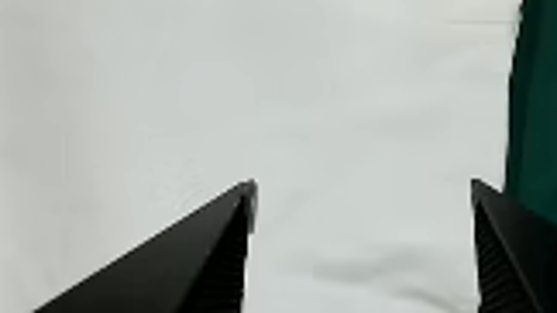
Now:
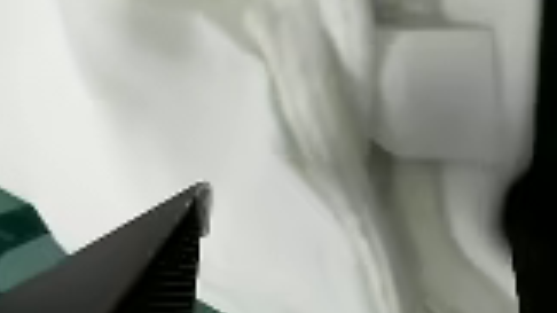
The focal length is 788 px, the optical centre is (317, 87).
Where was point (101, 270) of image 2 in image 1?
on the gripper
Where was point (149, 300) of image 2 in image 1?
on the gripper
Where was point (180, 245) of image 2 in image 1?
on the gripper
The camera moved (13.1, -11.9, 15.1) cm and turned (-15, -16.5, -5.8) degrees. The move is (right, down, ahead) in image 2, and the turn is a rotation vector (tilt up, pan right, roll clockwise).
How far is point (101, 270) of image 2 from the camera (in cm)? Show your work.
Same point in image 1: it moves with the camera, so can't triangulate
Estimated depth: about 12.3 cm
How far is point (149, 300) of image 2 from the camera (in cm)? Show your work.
Same point in image 1: it moves with the camera, so can't triangulate
Estimated depth: about 13.2 cm
